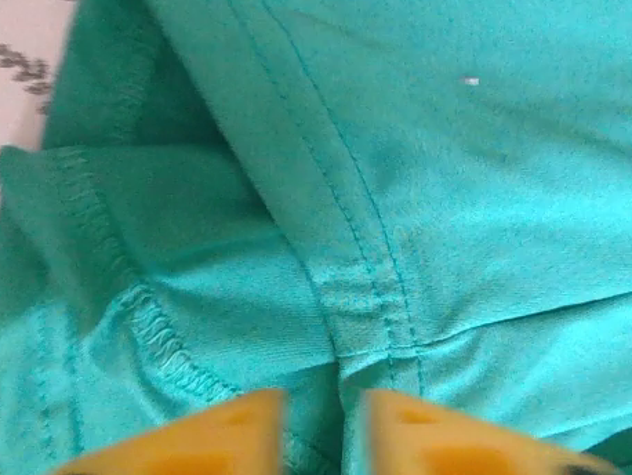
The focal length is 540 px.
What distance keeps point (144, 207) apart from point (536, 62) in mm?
95

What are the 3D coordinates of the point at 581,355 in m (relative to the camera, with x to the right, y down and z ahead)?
(0.066, 0.029, 0.134)

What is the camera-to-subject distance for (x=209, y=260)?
117 mm

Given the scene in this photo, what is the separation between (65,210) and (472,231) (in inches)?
3.45

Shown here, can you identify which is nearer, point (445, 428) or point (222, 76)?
point (445, 428)

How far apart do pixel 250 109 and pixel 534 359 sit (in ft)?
0.294

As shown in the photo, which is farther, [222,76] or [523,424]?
[523,424]

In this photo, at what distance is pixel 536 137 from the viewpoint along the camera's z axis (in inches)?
4.79

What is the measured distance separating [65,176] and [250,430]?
0.215 ft

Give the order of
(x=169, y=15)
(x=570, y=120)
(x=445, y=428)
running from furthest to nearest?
(x=570, y=120) → (x=169, y=15) → (x=445, y=428)

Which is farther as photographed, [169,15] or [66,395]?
[66,395]

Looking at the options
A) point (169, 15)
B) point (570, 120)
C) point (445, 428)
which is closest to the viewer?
point (445, 428)

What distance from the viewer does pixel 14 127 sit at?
0.117m

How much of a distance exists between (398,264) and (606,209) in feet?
0.170

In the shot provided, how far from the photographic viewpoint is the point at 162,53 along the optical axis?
11.5 centimetres

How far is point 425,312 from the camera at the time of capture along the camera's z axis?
0.406 feet

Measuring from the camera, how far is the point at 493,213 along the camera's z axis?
0.399 feet

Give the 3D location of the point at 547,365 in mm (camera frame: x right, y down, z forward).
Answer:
(57, 31, 132)

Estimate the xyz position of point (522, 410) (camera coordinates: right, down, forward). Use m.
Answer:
(0.051, 0.043, 0.134)

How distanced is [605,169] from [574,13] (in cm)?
3.8

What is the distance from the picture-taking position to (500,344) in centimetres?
12.9

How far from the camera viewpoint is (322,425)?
13.4 cm

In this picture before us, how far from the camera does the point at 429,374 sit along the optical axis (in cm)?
12.6
